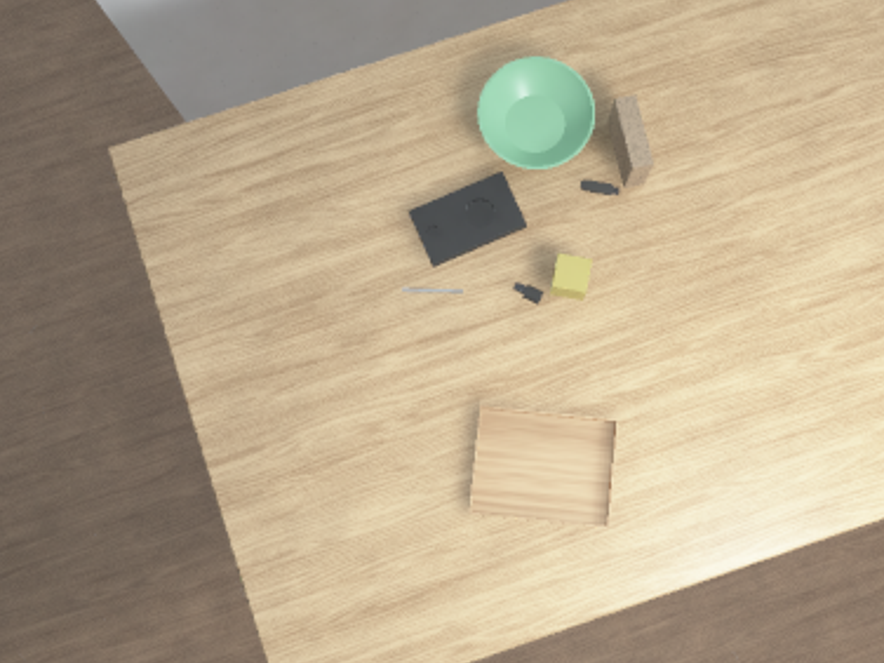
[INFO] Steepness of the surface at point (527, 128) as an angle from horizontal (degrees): 0 deg
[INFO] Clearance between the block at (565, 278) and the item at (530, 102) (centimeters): 8.9 centimeters
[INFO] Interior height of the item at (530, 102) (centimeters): 2.7 centimeters
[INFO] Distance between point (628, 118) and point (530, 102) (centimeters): 11.7 centimeters
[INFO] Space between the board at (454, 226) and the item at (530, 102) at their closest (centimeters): 1.4 centimeters
